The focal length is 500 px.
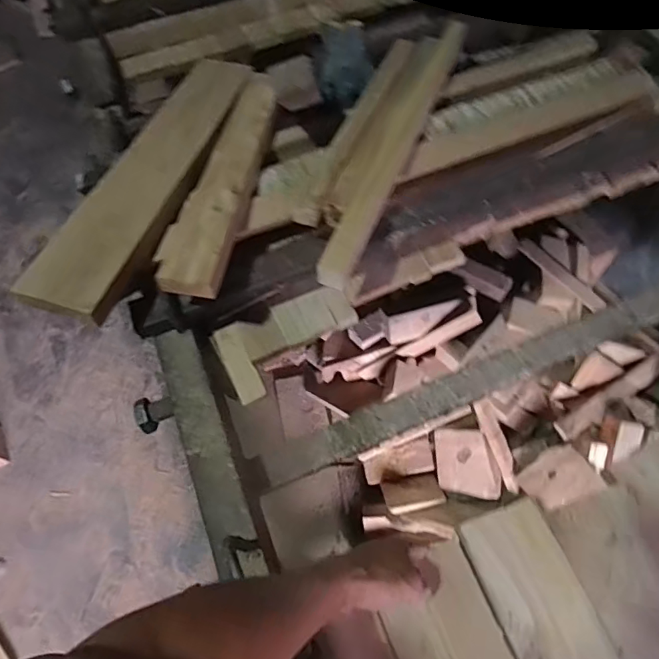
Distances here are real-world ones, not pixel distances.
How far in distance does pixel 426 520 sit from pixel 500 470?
0.701 ft

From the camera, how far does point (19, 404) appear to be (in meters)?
1.493

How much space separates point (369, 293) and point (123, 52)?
0.748 metres

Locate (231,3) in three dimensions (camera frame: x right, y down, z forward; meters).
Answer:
(-0.209, -0.698, 1.061)

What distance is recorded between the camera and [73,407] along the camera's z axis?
1480mm

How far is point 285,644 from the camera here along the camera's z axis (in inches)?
14.59

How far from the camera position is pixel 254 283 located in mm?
685

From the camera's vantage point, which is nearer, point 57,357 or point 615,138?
point 615,138

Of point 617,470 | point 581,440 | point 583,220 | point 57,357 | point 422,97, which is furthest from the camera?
point 57,357

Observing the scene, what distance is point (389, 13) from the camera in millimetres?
1154

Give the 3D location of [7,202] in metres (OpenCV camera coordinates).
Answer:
(-1.241, -0.487, 1.910)

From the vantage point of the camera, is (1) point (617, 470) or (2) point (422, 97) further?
(2) point (422, 97)

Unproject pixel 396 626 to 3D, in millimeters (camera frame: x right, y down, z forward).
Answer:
(74, 328, 549)

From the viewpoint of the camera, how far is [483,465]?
3.932 ft

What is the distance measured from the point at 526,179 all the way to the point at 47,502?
1.426 meters

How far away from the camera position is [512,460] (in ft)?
3.999

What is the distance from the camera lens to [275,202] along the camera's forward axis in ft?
2.262

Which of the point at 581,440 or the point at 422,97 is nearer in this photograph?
the point at 422,97

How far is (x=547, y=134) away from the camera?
2.443ft

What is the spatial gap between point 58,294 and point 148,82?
0.713 metres

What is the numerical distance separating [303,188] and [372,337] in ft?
2.433

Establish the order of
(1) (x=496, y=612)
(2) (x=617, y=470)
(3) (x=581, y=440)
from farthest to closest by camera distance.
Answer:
(3) (x=581, y=440) > (2) (x=617, y=470) > (1) (x=496, y=612)

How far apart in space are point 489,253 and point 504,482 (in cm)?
62.2
